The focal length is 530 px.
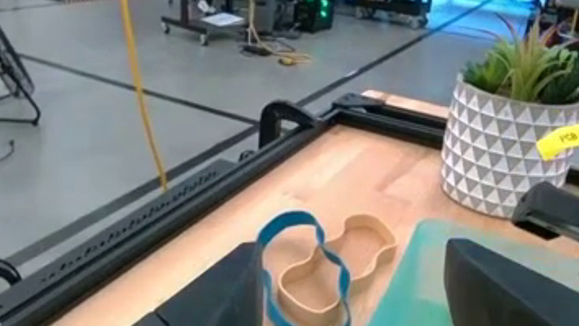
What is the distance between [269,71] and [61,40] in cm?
178.4

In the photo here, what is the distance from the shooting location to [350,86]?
369.4 centimetres

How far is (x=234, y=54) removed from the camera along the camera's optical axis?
171.14 inches

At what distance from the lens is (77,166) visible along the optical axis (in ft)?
7.94

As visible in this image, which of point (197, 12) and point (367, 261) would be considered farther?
point (197, 12)

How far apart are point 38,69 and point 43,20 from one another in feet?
5.11

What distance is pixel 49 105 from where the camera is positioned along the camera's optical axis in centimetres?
306.1

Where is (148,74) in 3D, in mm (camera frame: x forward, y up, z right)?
(3745, 621, -991)

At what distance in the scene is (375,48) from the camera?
482.0 centimetres

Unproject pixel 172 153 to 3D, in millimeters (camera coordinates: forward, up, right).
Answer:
(2619, 48, -572)

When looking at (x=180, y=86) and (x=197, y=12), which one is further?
(x=197, y=12)

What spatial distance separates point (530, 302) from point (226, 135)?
9.289ft

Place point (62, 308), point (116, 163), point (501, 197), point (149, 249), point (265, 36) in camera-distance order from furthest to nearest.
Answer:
point (265, 36), point (116, 163), point (501, 197), point (149, 249), point (62, 308)

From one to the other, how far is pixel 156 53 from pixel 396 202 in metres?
3.98

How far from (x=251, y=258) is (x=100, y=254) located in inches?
13.91

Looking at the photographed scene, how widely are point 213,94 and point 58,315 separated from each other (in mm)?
3146

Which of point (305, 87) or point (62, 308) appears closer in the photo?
point (62, 308)

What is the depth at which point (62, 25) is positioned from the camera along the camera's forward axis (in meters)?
4.83

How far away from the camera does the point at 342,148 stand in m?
0.67

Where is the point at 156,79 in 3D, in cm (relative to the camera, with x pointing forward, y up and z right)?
(364.8, 57.1, -91.0)

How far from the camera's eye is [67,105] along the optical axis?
3.08 metres

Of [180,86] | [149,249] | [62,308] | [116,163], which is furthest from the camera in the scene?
[180,86]

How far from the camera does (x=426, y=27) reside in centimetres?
561.3
